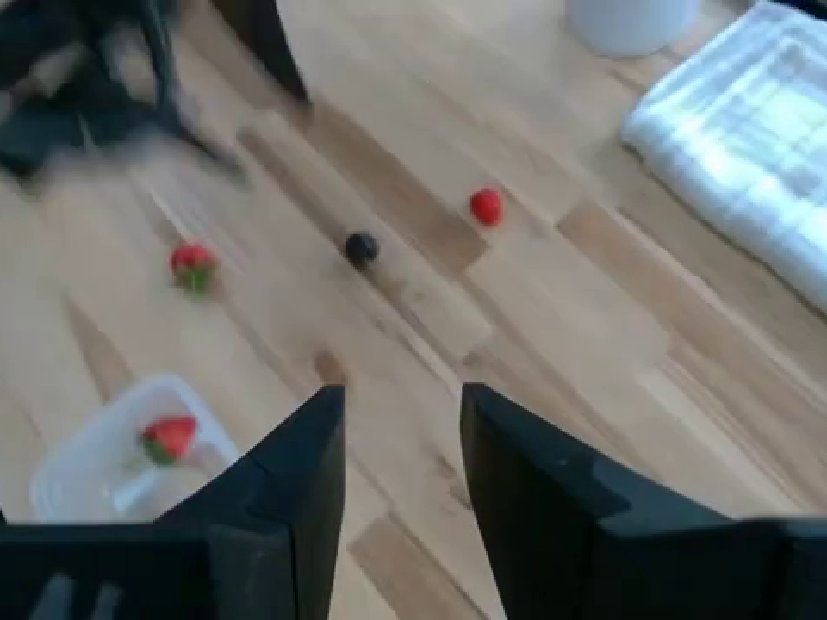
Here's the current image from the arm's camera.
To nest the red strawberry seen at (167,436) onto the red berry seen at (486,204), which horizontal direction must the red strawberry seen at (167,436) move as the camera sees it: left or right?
right
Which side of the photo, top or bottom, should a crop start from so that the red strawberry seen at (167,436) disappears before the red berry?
bottom
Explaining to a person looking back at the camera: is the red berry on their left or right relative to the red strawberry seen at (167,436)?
left
